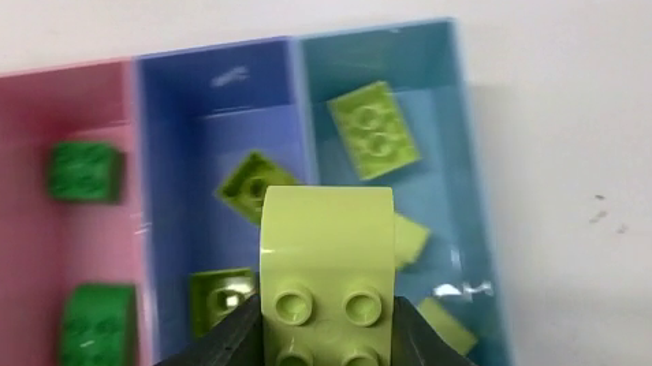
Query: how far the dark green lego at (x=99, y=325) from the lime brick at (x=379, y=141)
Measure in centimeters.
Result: It comes to 17.2 cm.
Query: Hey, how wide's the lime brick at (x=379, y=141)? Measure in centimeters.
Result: I'd say 3.4 cm.
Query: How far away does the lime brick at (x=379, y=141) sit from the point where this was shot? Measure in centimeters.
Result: The camera is 28.3 cm from the lime brick at (x=379, y=141).
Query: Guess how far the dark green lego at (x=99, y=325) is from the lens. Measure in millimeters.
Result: Its depth is about 271 mm.
